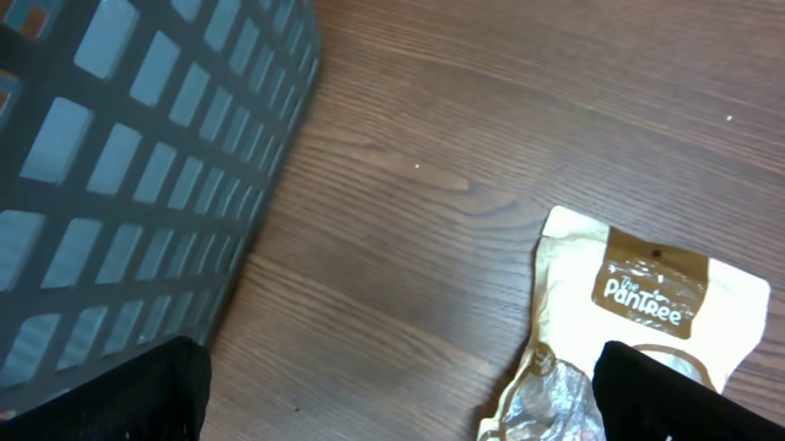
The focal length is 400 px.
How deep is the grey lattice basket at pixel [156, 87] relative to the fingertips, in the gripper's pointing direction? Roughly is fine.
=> 89 millimeters
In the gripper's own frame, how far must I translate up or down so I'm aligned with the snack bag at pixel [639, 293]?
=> Down 93 millimeters
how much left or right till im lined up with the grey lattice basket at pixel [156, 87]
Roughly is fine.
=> Left 91 millimeters
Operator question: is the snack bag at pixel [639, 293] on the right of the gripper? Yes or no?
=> Yes
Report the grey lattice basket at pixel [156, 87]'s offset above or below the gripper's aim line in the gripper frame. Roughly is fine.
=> Up 51 millimeters
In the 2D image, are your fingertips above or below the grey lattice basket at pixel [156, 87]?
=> Below
